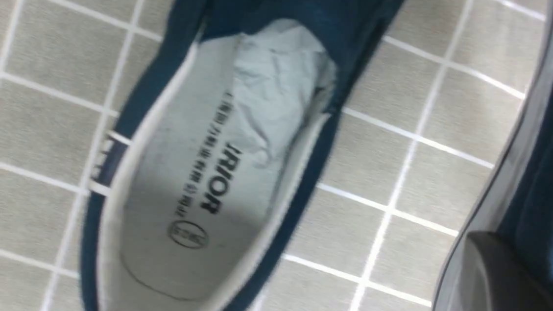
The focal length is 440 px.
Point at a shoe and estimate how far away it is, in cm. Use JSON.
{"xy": [218, 142], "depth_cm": 20.2}
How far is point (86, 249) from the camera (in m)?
0.150
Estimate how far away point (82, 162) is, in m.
0.206
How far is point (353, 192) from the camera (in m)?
0.217
